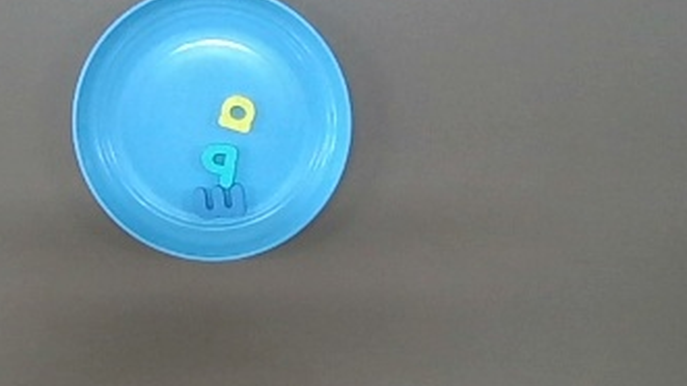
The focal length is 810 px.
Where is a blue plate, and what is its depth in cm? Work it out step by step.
Position in the image: (210, 94)
Edges: (73, 123), (351, 123)
Apparent size = 351 − 73 = 278 px
Actual size ≈ 19.7 cm
Distance = focal length × actual size ÷ apparent size = 810 × 19.7 ÷ 278 = 57.4 cm
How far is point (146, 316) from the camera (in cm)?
61.4
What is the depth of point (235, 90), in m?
0.582
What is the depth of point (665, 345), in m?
0.612
